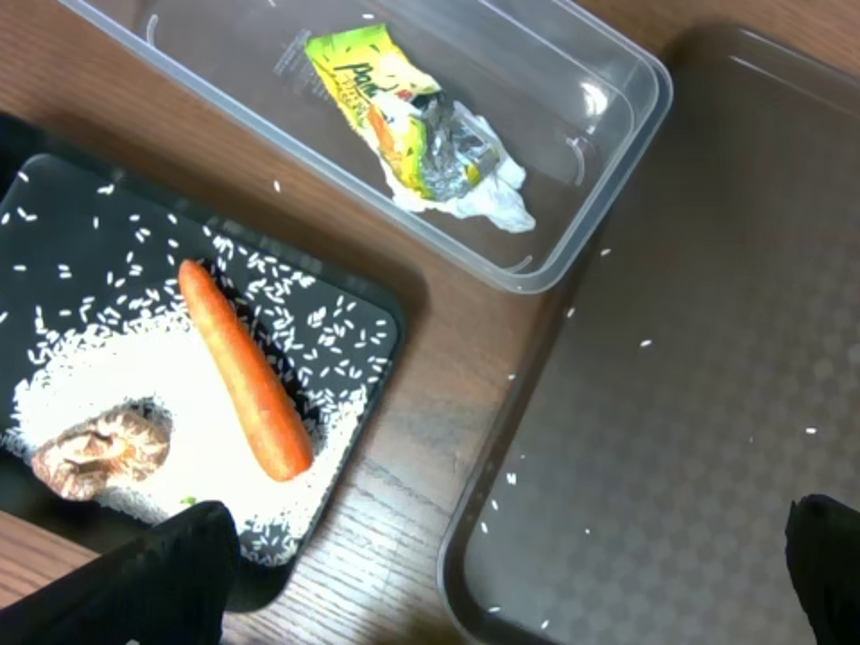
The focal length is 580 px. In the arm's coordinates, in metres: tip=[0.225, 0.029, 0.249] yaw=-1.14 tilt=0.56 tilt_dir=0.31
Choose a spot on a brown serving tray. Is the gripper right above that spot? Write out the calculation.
Brown serving tray: pixel (798, 346)
Where the gripper would land: (477, 421)
Offset right in the image ≈ 0.200 m
Offset up in the image ≈ 0.049 m
Image right, in the arm's axes = (cos(yaw), sin(yaw)) = (cos(-1.14), sin(-1.14)) = (0.418, -0.909)
Image up, in the arm's axes = (-sin(yaw), cos(yaw)) = (0.909, 0.418)
Move = offset right × image right + offset up × image up = 0.200 × (0.418, -0.909) + 0.049 × (0.909, 0.418) = (0.128, -0.161) m
Target = tip + move = (0.225, 0.029) + (0.128, -0.161) = (0.353, -0.132) m
Length of the move = √(0.128² + (-0.161)²) = 0.206 m
Lined up (within 0.02 m)? 0.206 ≥ 0.02, so no
